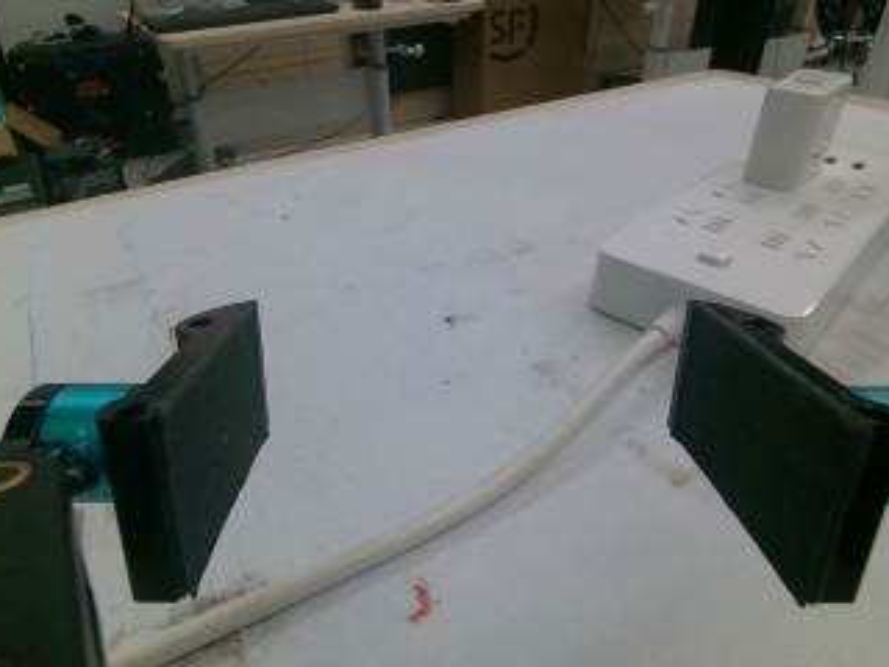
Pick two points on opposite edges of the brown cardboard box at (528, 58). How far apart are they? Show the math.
True span ≈ 56.5 cm
Endpoints: (457, 58), (584, 58)
Span in the image = 584 − 457 = 127 px
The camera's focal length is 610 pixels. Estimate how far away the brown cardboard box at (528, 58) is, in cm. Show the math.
Distance = focal length × true span ÷ span in the image = 610 × 56.5 ÷ 127 = 271.4 cm
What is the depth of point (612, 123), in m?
0.51
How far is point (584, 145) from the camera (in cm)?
46.5
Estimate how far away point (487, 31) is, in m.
2.39
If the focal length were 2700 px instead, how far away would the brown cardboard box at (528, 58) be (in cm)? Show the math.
Distance = focal length × true span ÷ span in the image = 2700 × 56.5 ÷ 127 = 1201.2 cm
